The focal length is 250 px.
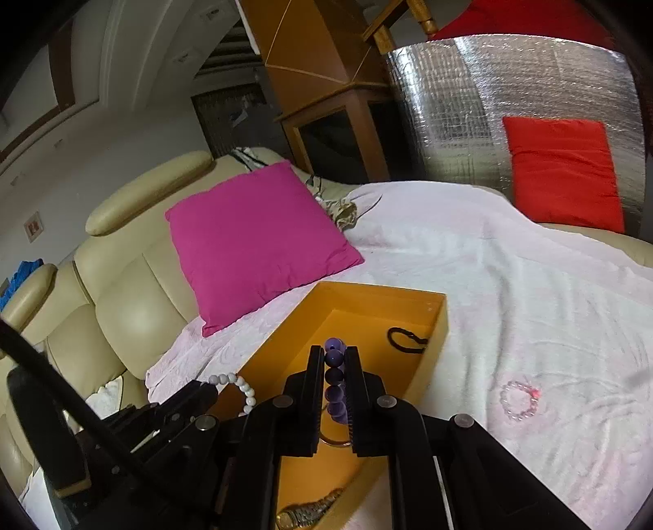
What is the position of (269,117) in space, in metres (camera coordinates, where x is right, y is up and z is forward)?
(-1.086, 3.006, 3.590)

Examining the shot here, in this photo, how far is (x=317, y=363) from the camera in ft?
0.350

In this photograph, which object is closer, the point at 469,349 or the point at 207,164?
the point at 469,349

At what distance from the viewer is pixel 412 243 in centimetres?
54.2

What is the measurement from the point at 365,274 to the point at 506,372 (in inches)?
12.63

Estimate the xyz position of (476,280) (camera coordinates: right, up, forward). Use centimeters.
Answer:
(24.2, 1.2, 36.8)

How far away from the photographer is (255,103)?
136.78 inches

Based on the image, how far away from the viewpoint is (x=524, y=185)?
521 millimetres

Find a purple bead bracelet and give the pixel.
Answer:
[336,383]

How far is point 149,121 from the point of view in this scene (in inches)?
101.54

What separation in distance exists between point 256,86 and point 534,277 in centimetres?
549.4

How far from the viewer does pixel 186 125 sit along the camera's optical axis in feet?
10.050

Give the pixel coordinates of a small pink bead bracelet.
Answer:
(519, 398)

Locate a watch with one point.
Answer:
[306,515]

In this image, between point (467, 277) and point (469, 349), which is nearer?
point (469, 349)

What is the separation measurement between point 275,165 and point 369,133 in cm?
37.7

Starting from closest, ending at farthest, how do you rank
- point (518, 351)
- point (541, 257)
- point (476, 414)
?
1. point (476, 414)
2. point (518, 351)
3. point (541, 257)

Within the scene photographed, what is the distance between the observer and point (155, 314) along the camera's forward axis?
511mm

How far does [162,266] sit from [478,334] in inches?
27.15

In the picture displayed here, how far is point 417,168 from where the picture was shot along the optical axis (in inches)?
36.70
